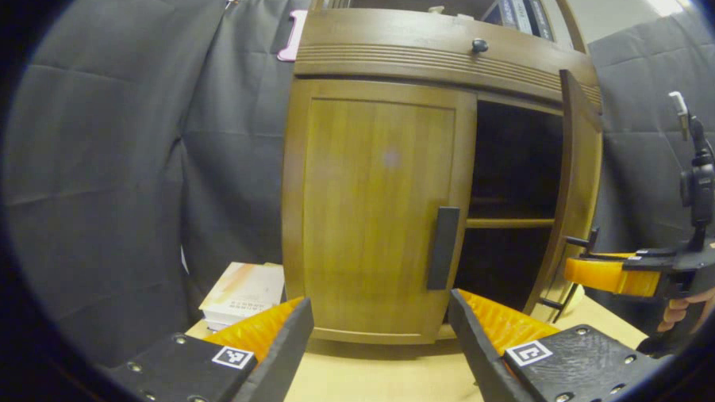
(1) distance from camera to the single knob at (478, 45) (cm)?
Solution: Depth: 29.0 cm.
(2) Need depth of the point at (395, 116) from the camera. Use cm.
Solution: Maybe 35.2 cm.
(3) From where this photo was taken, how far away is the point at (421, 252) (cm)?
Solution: Around 39.4 cm.
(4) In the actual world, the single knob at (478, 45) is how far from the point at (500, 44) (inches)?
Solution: My estimate is 2.5 in.
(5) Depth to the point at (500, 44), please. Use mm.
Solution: It's roughly 302 mm from the lens.
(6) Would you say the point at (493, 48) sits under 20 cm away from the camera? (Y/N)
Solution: N
